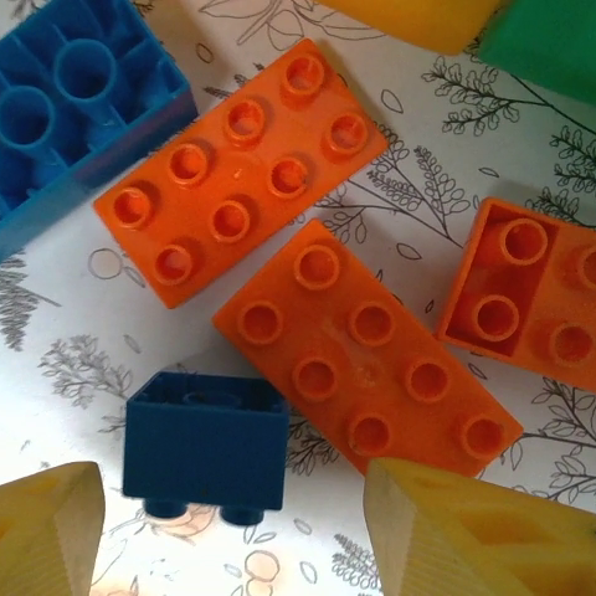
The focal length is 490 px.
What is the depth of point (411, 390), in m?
0.098
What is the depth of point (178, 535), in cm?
12.5
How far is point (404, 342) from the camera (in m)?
0.100
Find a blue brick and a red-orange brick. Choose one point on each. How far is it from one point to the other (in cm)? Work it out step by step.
Blue brick: pixel (80, 92), depth ≈ 10.5 cm
Red-orange brick: pixel (292, 133), depth ≈ 11.0 cm
Gap across the image ≈ 4.7 cm
Depth gap = 11.0 - 10.5 = 0.5 cm
Total distance = √(gap across the image² + depth gap²) = √(4.7² + 0.5²) = 4.7 cm
